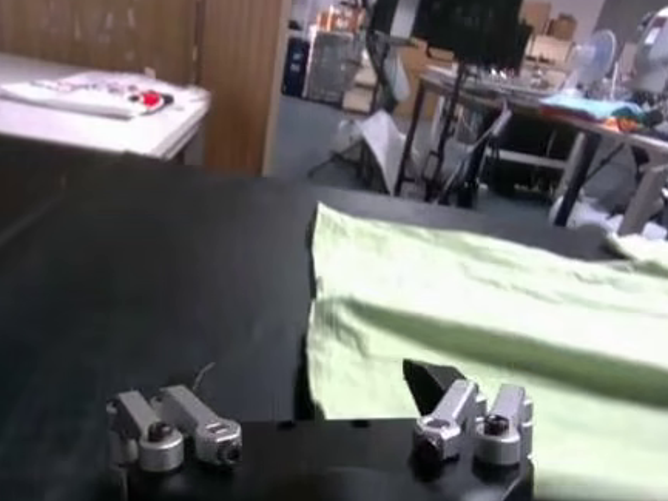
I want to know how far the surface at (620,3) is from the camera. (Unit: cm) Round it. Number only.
723
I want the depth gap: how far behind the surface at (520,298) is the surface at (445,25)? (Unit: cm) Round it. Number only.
173
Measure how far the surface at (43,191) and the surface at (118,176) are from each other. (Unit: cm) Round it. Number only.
8
